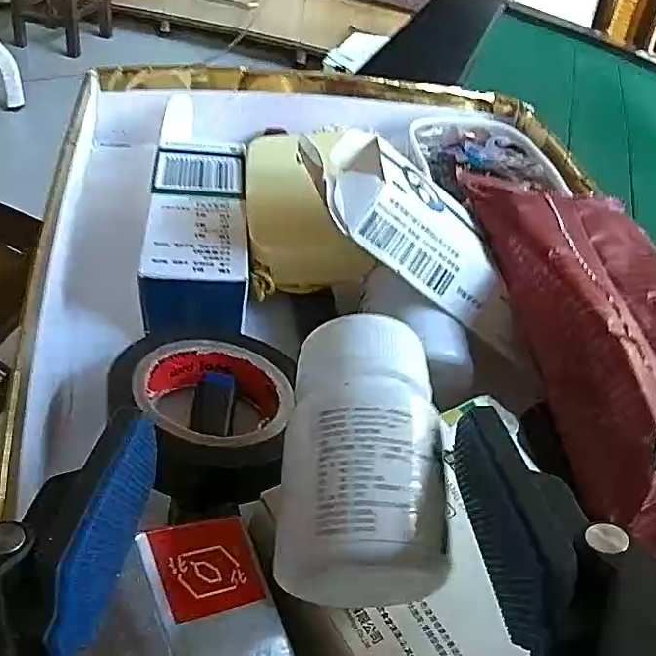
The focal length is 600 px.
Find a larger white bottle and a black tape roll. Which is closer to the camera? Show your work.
Larger white bottle: pixel (358, 536), depth ≈ 9.3 cm
Black tape roll: pixel (195, 469), depth ≈ 14.2 cm
Compare the depths: 9.3 < 14.2
Closer: larger white bottle
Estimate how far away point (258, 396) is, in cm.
17.0
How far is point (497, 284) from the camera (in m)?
0.191
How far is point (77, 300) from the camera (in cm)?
18.3
